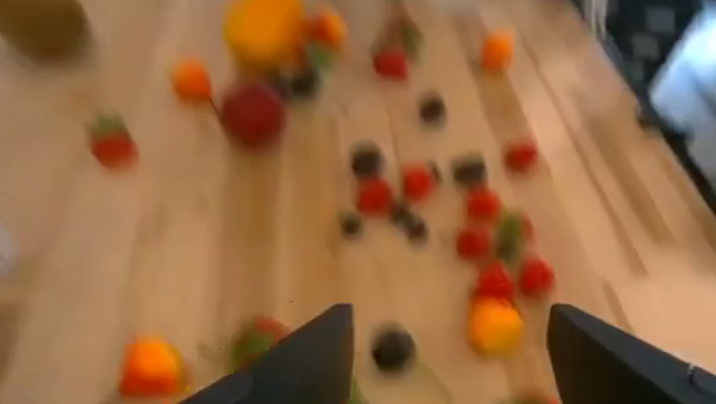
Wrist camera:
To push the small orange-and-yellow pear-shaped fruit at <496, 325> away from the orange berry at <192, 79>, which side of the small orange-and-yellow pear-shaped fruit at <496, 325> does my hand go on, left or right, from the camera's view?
left
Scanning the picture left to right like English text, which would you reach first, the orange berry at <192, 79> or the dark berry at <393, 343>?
the orange berry
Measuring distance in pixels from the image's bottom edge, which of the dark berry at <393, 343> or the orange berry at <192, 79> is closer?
the dark berry
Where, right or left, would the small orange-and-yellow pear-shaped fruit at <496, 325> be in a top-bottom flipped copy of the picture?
right
